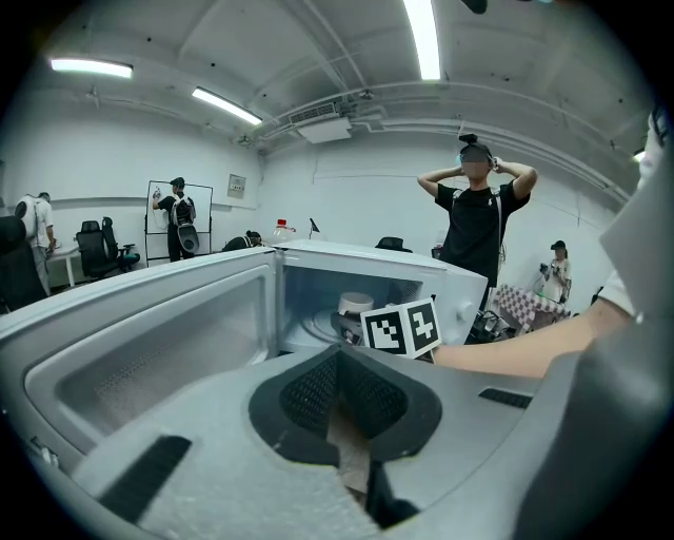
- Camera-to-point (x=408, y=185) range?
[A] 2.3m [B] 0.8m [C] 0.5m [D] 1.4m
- A
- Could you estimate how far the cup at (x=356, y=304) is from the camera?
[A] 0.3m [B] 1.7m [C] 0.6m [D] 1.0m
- A
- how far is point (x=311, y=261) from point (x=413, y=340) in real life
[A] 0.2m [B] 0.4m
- A
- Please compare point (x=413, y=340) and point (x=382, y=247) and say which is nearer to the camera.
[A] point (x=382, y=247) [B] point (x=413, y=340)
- B
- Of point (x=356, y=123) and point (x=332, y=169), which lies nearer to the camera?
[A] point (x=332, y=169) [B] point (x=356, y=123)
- B
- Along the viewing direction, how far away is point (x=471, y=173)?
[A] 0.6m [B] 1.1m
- A
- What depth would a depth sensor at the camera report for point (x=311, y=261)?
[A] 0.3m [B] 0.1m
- A
